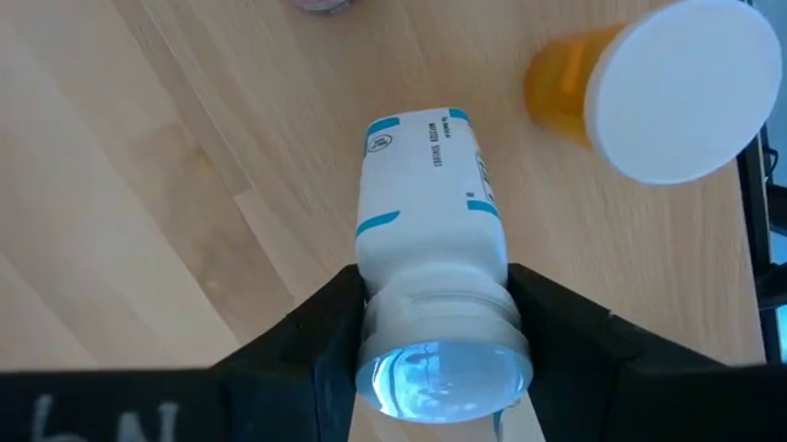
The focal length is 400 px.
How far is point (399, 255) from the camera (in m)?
0.095
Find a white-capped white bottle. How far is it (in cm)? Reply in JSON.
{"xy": [444, 373], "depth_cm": 8.5}
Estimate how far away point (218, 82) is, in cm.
15.6
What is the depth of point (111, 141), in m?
0.208
